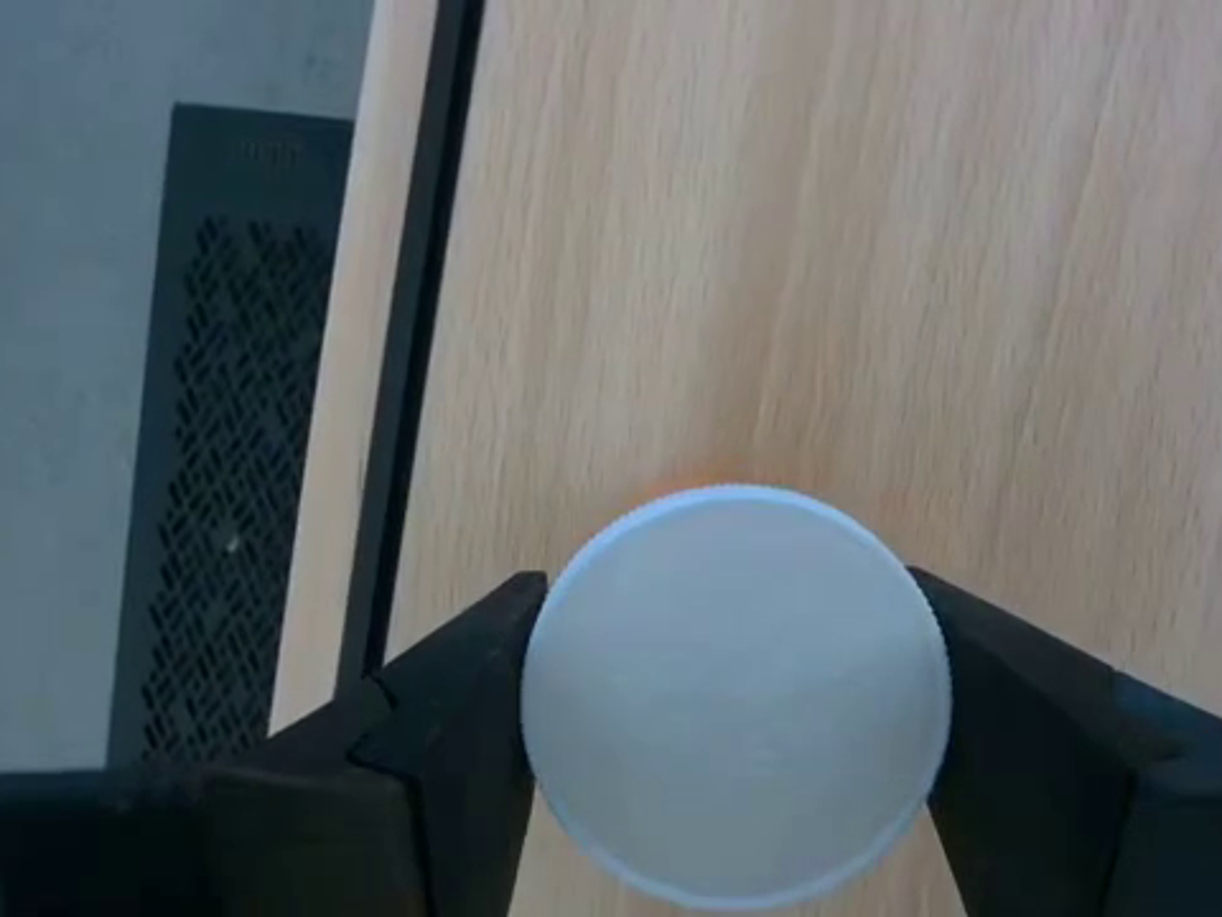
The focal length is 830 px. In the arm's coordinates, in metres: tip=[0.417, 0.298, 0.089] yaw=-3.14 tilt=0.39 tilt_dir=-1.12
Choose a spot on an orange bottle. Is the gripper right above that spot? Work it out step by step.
Orange bottle: at (731, 661)
Spot straight below the gripper: (713, 610)
Gap right in the image ≈ 0.004 m
Gap up in the image ≈ -0.001 m
Image right, in the arm's axes = (cos(yaw), sin(yaw)) = (cos(-3.14), sin(-3.14)) = (-1.000, -0.002)
Image up, in the arm's axes = (-sin(yaw), cos(yaw)) = (0.002, -1.000)
Move = gap right × image right + gap up × image up = 0.004 × (-1.000, -0.002) + (-0.001) × (0.002, -1.000) = (-0.004, 0.001) m
Goal = tip + move = (0.417, 0.298) + (-0.004, 0.001) = (0.413, 0.299) m
Length of the move = √((-0.004)² + 0.001²) = 0.004 m
Lined up (within 0.02 m)? 0.004 < 0.02, so yes
